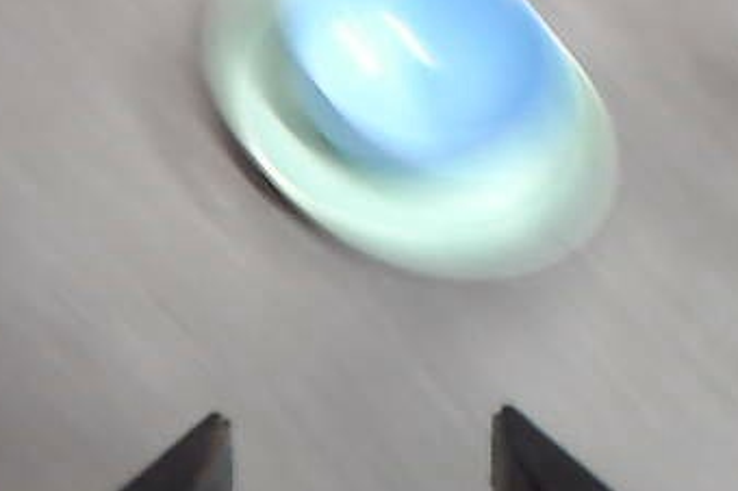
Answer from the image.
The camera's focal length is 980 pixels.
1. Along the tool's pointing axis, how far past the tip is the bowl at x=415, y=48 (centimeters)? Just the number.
41.7
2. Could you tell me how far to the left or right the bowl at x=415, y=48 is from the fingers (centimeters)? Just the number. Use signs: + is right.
+2.6
